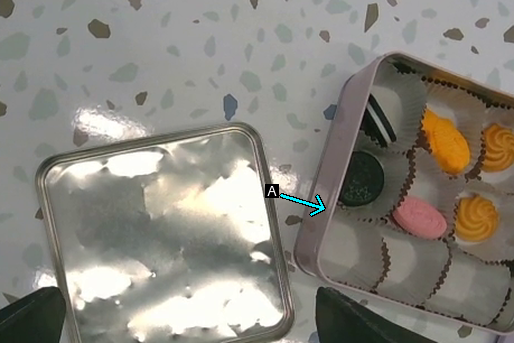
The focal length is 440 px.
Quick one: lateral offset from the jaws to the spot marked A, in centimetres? 10 cm to the right
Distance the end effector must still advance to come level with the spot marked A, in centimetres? 15 cm
